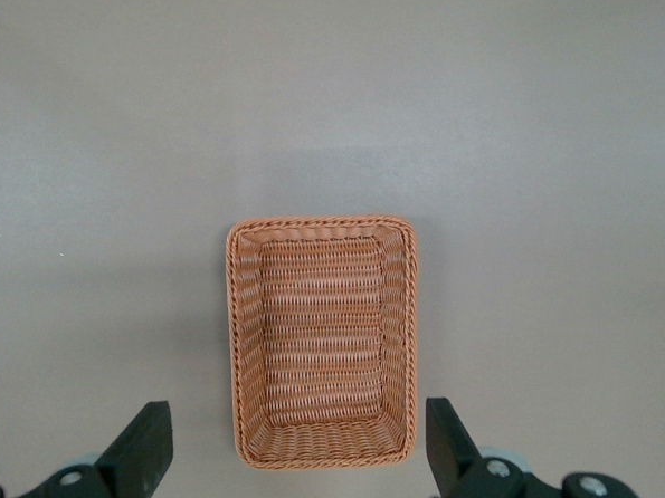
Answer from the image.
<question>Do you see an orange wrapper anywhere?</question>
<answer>No</answer>
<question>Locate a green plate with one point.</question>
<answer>Not in frame</answer>
